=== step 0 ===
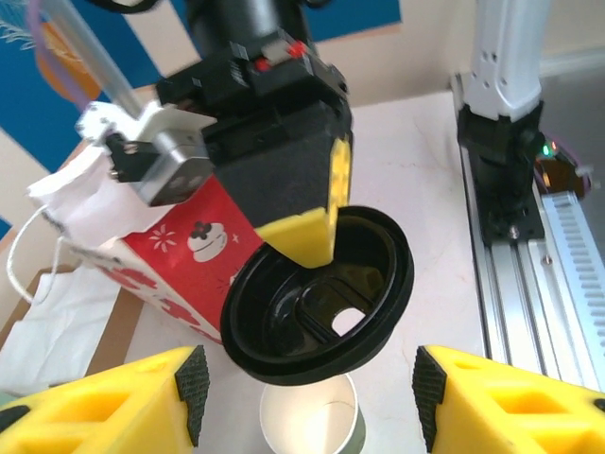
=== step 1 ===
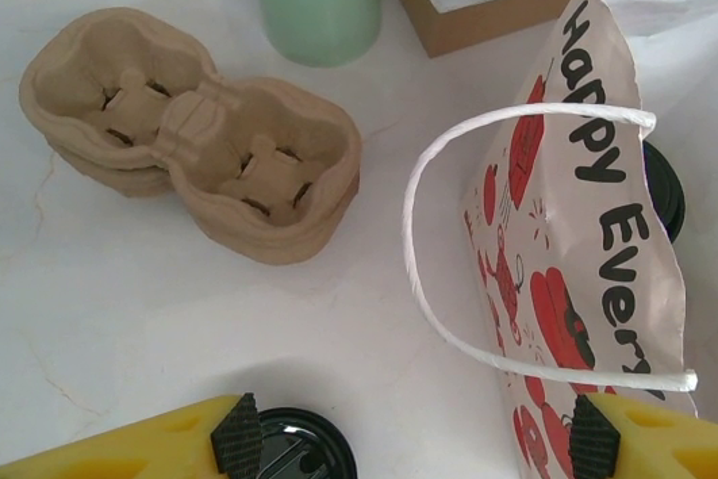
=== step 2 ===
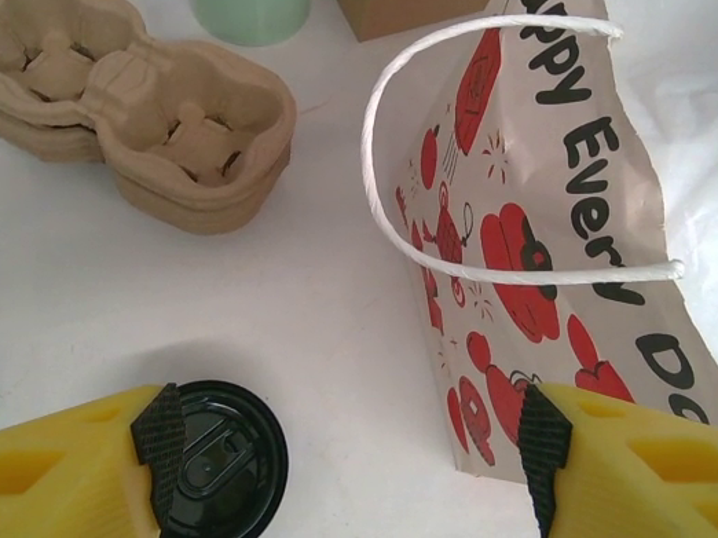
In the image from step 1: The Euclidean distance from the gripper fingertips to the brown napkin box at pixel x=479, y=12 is 40.8 cm.
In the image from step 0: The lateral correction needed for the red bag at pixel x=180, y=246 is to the left.
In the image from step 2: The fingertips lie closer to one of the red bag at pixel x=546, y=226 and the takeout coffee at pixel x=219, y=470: the red bag.
